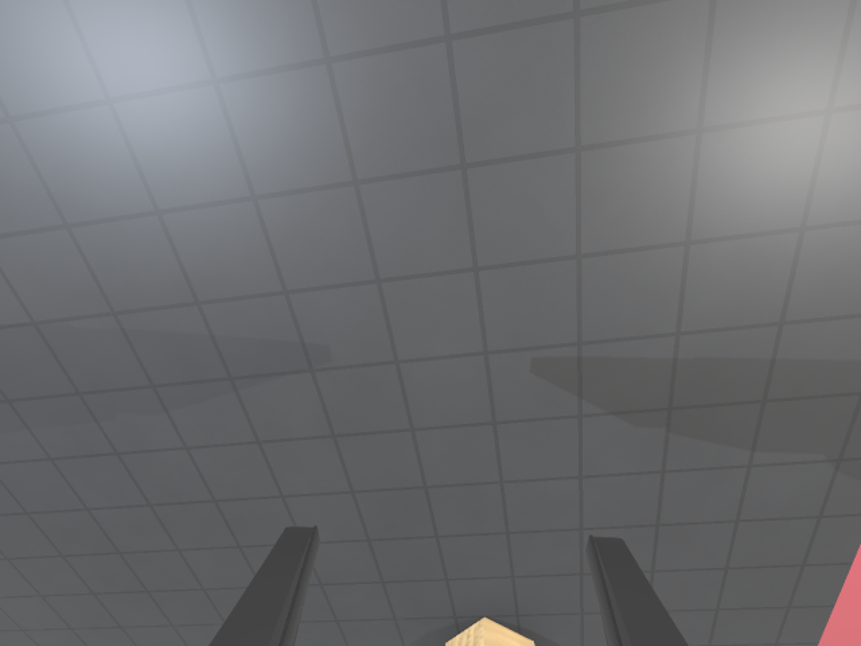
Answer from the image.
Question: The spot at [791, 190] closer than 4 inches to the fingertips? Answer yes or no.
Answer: no

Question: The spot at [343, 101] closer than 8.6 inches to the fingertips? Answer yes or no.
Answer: yes

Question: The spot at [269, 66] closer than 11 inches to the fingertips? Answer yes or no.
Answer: yes

